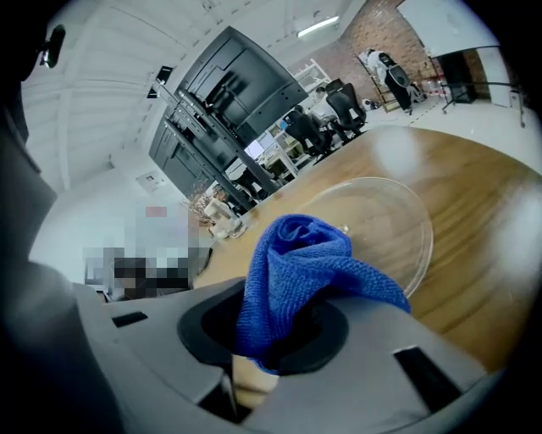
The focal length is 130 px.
Quick check: how far is the spot at 202,225 from the spot at 336,141, in cm? Use a full sentence.
The spot at 202,225 and the spot at 336,141 sit about 263.2cm from each other.
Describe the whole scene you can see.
Your gripper is holding a crumpled blue cloth over a wooden table, with a clear round dish beside it. Behind the table are large dark screens on a stand, some office chairs and a brick wall. The room has a white ceiling with a bright light, and part of the left side is pixelated.
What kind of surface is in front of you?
It is a brown tabletop with a wood-grain look.
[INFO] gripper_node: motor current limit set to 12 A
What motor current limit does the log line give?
12 A
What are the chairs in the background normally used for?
Sitting on
Which is more close to camera, the spot at 202,225 or the plate seen at 385,224? Use a full sentence.
Between the spot at 202,225 and the plate seen at 385,224, the one more in the foreground is the plate seen at 385,224.
